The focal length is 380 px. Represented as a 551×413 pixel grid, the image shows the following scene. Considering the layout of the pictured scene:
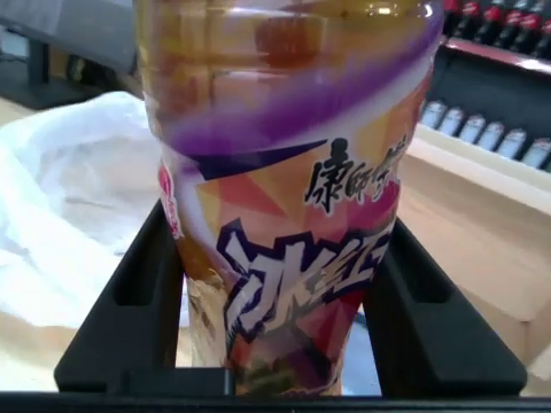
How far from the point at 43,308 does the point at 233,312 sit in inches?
9.29

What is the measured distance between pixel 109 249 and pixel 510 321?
1.628ft

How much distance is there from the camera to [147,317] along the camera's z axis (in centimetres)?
7.5

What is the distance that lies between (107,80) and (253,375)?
879 mm

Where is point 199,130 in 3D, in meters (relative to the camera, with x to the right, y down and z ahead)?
(-0.013, -0.013, 0.064)

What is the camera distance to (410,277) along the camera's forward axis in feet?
0.30

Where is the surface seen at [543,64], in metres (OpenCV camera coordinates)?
(0.969, -0.517, 1.455)

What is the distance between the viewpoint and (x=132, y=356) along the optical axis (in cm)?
6.6

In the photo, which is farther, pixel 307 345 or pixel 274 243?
pixel 307 345

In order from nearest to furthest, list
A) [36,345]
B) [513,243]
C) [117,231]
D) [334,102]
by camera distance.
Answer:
[334,102]
[36,345]
[117,231]
[513,243]

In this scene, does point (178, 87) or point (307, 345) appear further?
point (307, 345)

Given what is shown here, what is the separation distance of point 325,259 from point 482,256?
52.3 centimetres

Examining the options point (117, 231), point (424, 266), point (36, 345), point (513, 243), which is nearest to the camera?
point (424, 266)

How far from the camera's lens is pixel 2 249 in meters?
0.29

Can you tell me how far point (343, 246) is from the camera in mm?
80

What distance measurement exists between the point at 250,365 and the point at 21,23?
0.82 metres

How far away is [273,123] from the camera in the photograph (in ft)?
0.20

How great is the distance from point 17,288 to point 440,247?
0.52 metres

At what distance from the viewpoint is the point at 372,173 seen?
73 mm

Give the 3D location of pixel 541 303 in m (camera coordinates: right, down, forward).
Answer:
(0.329, 0.121, 0.498)

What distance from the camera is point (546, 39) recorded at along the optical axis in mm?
1436

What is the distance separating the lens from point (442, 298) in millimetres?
85

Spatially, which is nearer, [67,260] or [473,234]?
[67,260]
